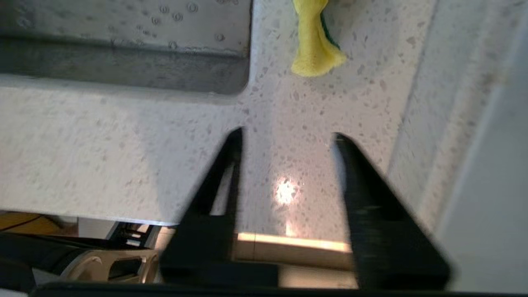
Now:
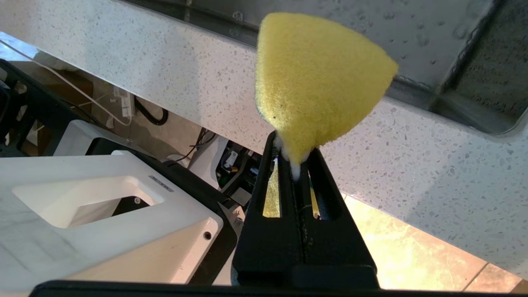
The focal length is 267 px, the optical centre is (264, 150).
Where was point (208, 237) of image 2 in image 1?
out of view
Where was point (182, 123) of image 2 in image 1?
hidden
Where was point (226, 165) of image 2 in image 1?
hidden
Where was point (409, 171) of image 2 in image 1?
[163, 168]
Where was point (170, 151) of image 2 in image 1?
hidden
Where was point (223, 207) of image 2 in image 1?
[42, 271]
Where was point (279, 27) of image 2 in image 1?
moved
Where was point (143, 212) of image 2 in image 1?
out of view
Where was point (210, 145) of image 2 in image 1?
hidden
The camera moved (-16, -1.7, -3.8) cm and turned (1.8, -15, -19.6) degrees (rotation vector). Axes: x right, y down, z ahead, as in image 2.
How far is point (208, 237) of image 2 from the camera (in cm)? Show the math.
Match in image 1: out of view, so can't triangulate
Estimated depth ≈ 39.3 cm
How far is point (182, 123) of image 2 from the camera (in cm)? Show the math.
Match in image 1: hidden, so can't triangulate
Estimated depth ≈ 147.9 cm
